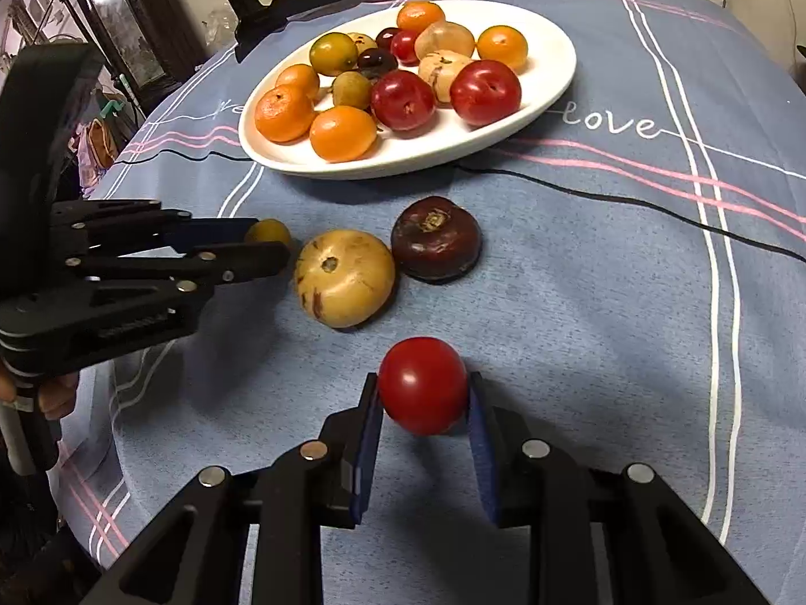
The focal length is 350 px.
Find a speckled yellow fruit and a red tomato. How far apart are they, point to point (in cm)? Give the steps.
Speckled yellow fruit: at (343, 270), depth ≈ 13.9 cm
Red tomato: at (422, 381), depth ≈ 10.2 cm
Gap in the image plane ≈ 4.8 cm
Depth gap = 13.9 − 10.2 = 3.7 cm
Total distance = √(gap in the image plane² + depth gap²) = √(4.8² + 3.7²) = 6.1 cm
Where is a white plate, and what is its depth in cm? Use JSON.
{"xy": [546, 74], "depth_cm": 19.1}
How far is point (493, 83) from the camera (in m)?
0.161
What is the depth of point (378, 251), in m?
0.146
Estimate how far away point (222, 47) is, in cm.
101.2
